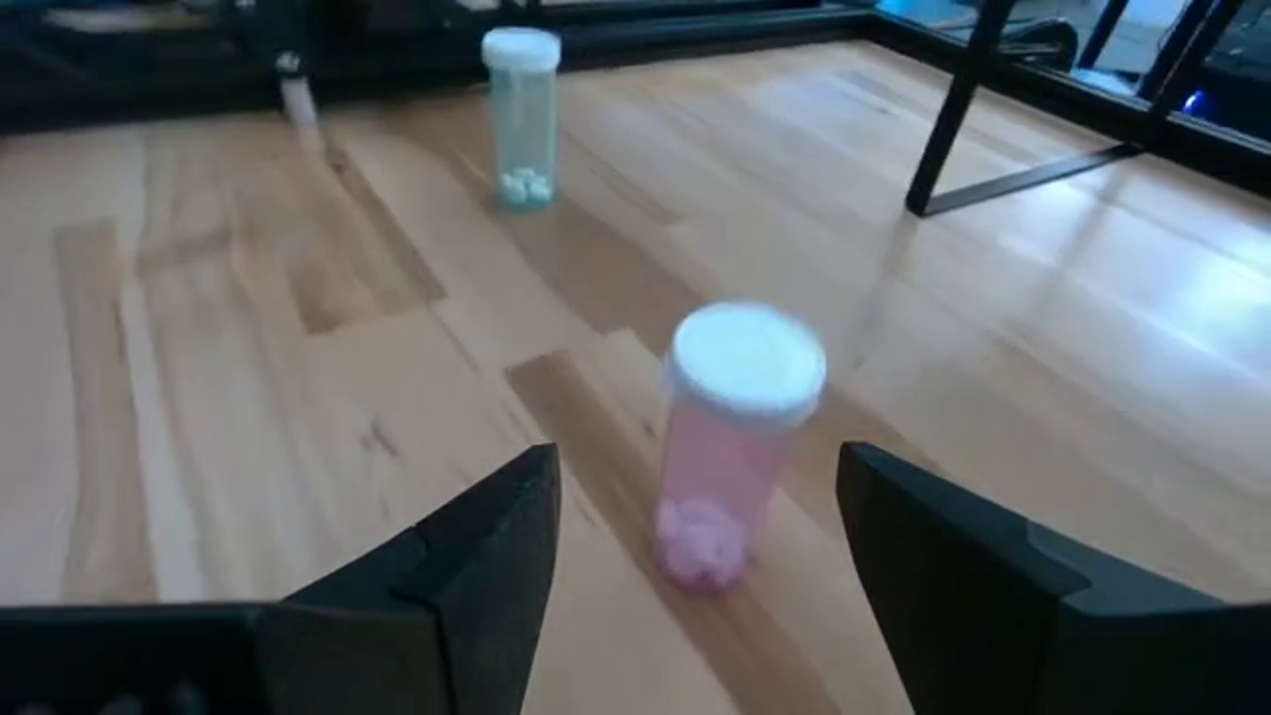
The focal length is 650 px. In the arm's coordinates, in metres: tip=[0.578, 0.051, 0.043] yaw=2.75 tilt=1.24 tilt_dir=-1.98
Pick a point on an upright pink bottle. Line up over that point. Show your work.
Upright pink bottle: pixel (725, 467)
Going straight down, the gripper lands at: (710, 465)
Error right in the picture ≈ 0.003 m
Error up in the picture ≈ 0.004 m
Picture right, in the arm's axes = (cos(yaw), sin(yaw)) = (cos(2.75), sin(2.75)) = (-0.924, 0.382)
Picture up, in the arm's axes = (-sin(yaw), cos(yaw)) = (-0.382, -0.924)
Move = error right × picture right + error up × picture up = 0.003 × (-0.924, 0.382) + 0.004 × (-0.382, -0.924) = (-0.004, -0.003) m
Goal = tip + move = (0.578, 0.051) + (-0.004, -0.003) = (0.574, 0.048) m
Distance to move = √((-0.004)² + (-0.003)²) = 0.005 m
Already lined up (within 0.02 m)? 0.005 < 0.02, so yes
